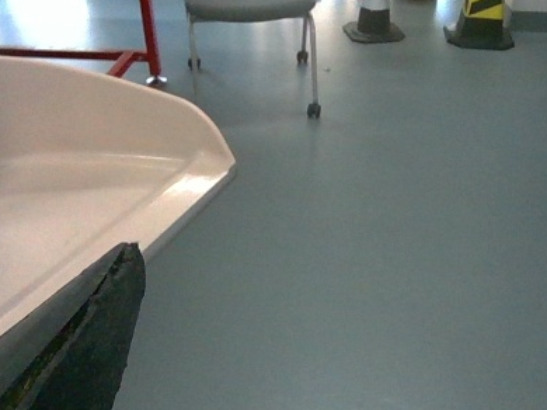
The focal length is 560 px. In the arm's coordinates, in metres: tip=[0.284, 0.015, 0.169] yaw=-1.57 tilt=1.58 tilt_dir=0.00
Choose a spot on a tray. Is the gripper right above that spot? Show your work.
Tray: pixel (73, 155)
Spot straight below the gripper: below the image
Offset right in the image ≈ -0.140 m
Offset up in the image ≈ 0.168 m
Image right, in the arm's axes = (cos(yaw), sin(yaw)) = (cos(-1.57), sin(-1.57)) = (0.001, -1.000)
Image up, in the arm's axes = (-sin(yaw), cos(yaw)) = (1.000, 0.001)
Move = offset right * image right + offset up * image up = -0.140 * (0.001, -1.000) + 0.168 * (1.000, 0.001) = (0.168, 0.140) m
Goal = tip + move = (0.284, 0.015) + (0.168, 0.140) = (0.452, 0.155) m
Distance to move = sqrt(0.168^2 + 0.140^2) = 0.219 m
Lined up (within 0.02 m)? 0.219 >= 0.02, so no
